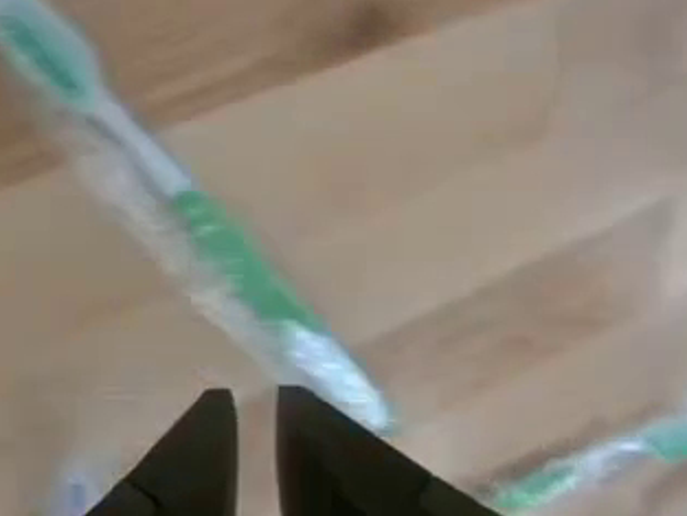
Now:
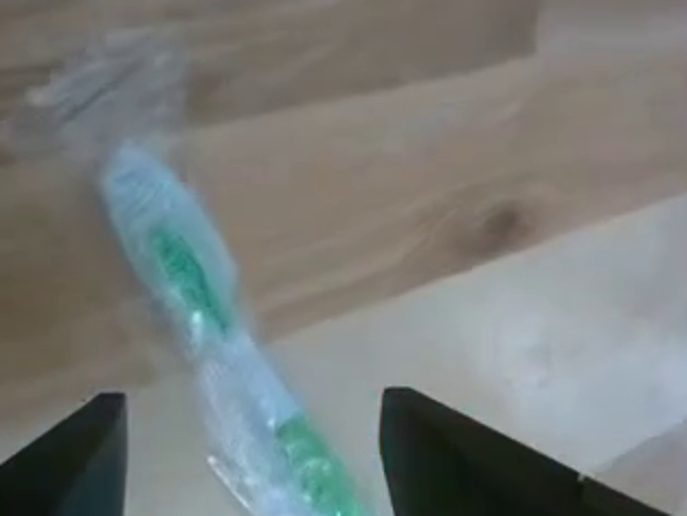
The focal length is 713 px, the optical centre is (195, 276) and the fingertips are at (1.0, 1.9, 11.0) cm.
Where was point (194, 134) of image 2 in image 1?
out of view
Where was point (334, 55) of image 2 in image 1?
out of view
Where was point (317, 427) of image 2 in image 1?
[221, 208]
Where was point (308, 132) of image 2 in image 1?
out of view
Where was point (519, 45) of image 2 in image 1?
out of view
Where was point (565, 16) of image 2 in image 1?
out of view
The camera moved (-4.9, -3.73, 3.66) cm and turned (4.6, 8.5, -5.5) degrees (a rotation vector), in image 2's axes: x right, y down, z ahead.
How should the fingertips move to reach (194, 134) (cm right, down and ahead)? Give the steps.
In image 1: out of view, so can't triangulate
Estimated depth ≈ 11.9 cm
Right of the camera = (x − centre x) × depth ÷ focal length = (194 − 195) × 11.9 ÷ 713 = 0.0 cm
Down from the camera = (y − centre y) × depth ÷ focal length = (134 − 276) × 11.9 ÷ 713 = -2.4 cm
Offset = (right, down, depth) − fingertips = (0.0, -2.4, 11.9) − (1.0, 1.9, 11.0) = (-1.0, -4.3, 0.9) cm
Would the fingertips close on that exact spot? no
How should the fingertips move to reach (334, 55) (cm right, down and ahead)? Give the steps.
In image 1: out of view, so can't triangulate
Estimated depth ≈ 12.6 cm
Right of the camera = (x − centre x) × depth ÷ focal length = (334 − 195) × 12.6 ÷ 713 = 2.5 cm
Down from the camera = (y − centre y) × depth ÷ focal length = (55 − 276) × 12.6 ÷ 713 = -3.9 cm
Offset = (right, down, depth) − fingertips = (2.5, -3.9, 12.6) − (1.0, 1.9, 11.0) = (1.5, -5.8, 1.6) cm
Would the fingertips close on that exact spot? no
